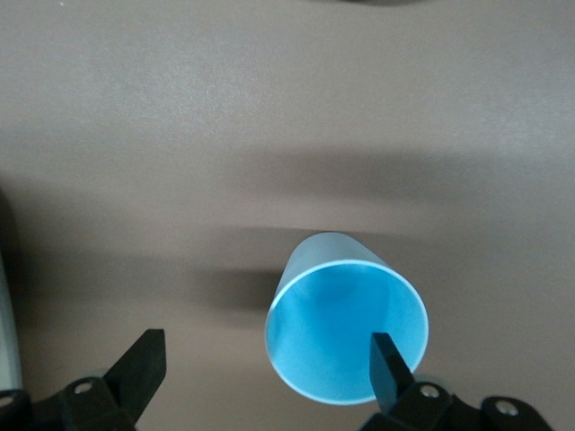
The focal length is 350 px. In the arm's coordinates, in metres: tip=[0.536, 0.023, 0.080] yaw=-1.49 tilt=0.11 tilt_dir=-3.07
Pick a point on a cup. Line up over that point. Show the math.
Cup: at (338, 294)
Where the gripper would land: (269, 340)
Gap right in the image ≈ 0.044 m
Gap up in the image ≈ -0.009 m, after correcting for the viewing angle (in raw pixels, the point is above the landing spot)
Image right, in the arm's axes = (cos(yaw), sin(yaw)) = (cos(-1.49), sin(-1.49)) = (0.081, -0.997)
Image up, in the arm's axes = (-sin(yaw), cos(yaw)) = (0.997, 0.081)
Move = gap right · image right + gap up · image up = 0.044 · (0.081, -0.997) + (-0.009) · (0.997, 0.081) = (-0.005, -0.045) m
New position = tip + move = (0.536, 0.023) + (-0.005, -0.045) = (0.531, -0.022) m
Length of the move = √((-0.005)² + (-0.045)²) = 0.045 m
Already lined up (within 0.02 m)? 0.045 ≥ 0.02, so no
